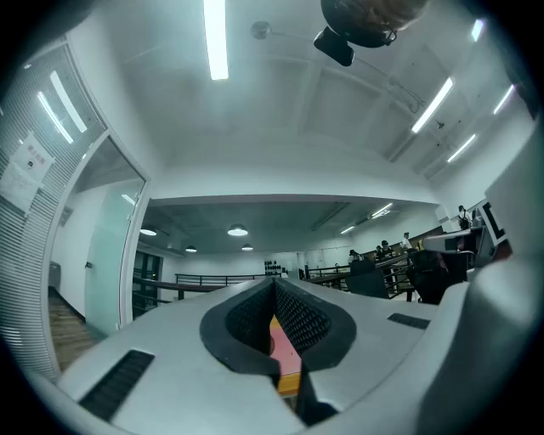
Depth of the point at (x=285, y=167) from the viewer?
The point at (x=285, y=167) sits about 2.08 metres away.

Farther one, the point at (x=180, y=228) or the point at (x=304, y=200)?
The point at (x=180, y=228).

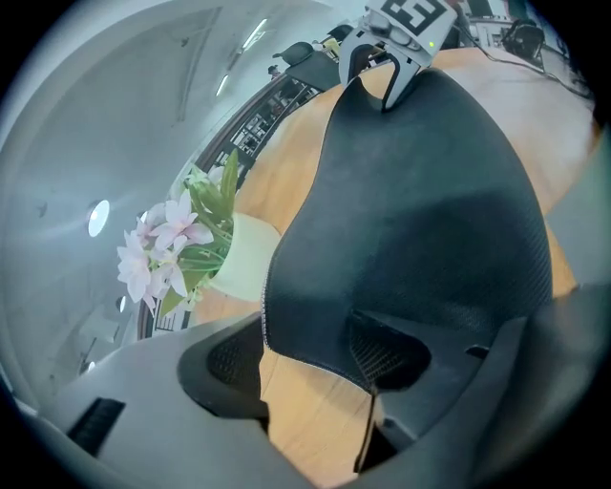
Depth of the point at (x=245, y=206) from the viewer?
The point at (x=245, y=206) sits about 0.40 metres away.

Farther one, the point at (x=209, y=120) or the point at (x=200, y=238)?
The point at (x=209, y=120).

